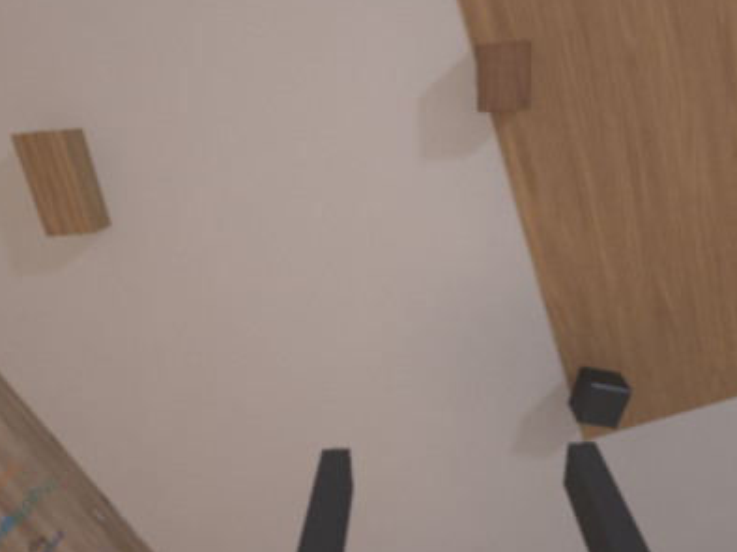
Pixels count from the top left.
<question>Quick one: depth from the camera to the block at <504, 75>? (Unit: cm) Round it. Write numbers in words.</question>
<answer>thirty centimetres</answer>
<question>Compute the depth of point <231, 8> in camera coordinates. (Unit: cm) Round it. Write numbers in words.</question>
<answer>thirty-two centimetres</answer>
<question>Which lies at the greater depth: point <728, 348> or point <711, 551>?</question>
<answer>point <711, 551></answer>
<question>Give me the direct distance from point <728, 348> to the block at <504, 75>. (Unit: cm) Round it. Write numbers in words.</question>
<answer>thirty centimetres</answer>
